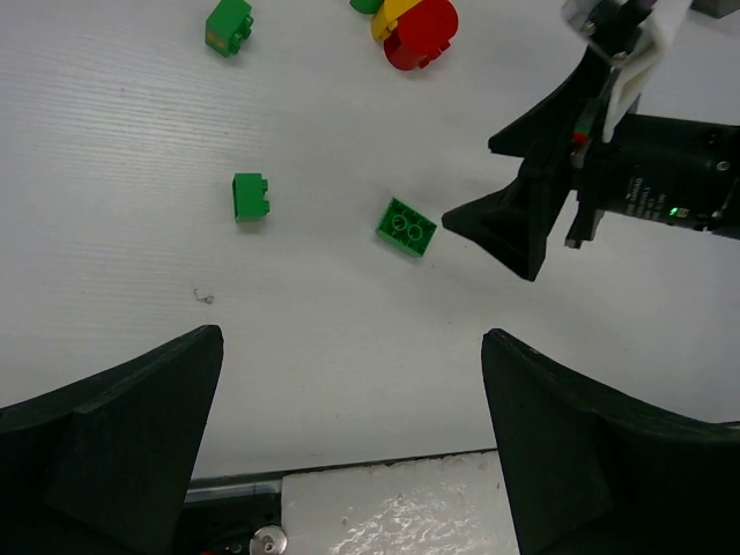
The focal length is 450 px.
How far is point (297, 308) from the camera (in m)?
0.368
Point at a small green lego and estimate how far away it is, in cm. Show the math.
Position in the image: (405, 228)
Endpoints: (384, 216), (429, 242)
Size in pixels = √((429 - 384)² + (242 - 216)²) = 52 px
Physical size ≈ 4.5 cm
Depth = focal length · physical size / size in pixels = 450 · 4.5 / 52 = 38.9 cm
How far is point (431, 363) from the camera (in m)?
0.409
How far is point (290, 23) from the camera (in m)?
0.365
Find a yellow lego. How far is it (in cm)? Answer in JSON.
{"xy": [389, 17], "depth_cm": 36.2}
